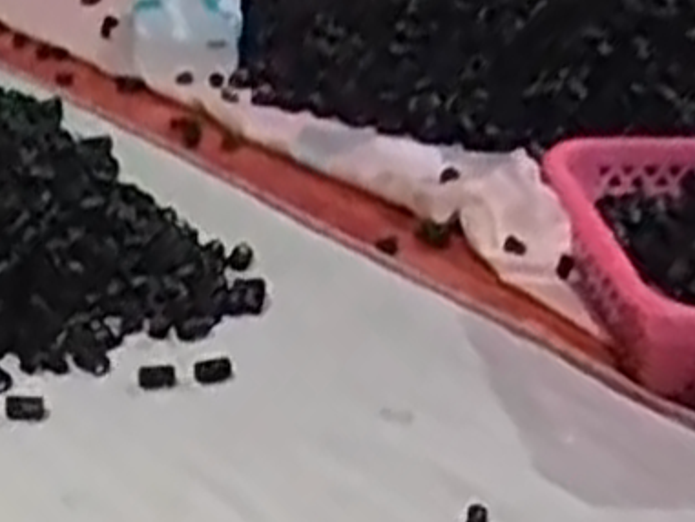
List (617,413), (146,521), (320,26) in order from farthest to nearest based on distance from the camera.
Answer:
(320,26), (617,413), (146,521)

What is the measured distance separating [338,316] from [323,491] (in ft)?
0.548

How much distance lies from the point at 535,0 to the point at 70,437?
618 millimetres

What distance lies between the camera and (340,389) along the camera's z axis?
2.490ft

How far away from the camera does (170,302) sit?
0.781 m

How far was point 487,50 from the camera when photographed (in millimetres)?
1113

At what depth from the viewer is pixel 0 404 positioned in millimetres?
695

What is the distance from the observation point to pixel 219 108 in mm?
1069

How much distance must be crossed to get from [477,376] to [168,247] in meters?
0.188

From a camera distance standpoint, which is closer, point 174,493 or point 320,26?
point 174,493

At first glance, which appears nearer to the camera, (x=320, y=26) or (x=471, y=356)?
(x=471, y=356)

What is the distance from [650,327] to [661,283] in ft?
0.081

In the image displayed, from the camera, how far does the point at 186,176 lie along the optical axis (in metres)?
0.990

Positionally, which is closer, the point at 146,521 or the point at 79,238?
the point at 146,521

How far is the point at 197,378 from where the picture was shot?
74.3 centimetres

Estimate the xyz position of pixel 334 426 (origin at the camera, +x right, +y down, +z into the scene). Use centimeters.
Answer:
(-0.6, 8.4, 72.7)

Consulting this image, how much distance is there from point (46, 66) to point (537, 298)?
1.502ft

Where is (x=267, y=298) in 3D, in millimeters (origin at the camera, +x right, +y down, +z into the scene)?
(-46, 21, 821)

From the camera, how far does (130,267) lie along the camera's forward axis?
2.584 ft

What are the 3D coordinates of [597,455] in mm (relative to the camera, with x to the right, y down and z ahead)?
(127, 100, 740)

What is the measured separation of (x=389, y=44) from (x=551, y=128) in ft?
0.524

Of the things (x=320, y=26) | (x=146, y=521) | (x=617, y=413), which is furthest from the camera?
(x=320, y=26)

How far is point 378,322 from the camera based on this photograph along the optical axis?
826mm
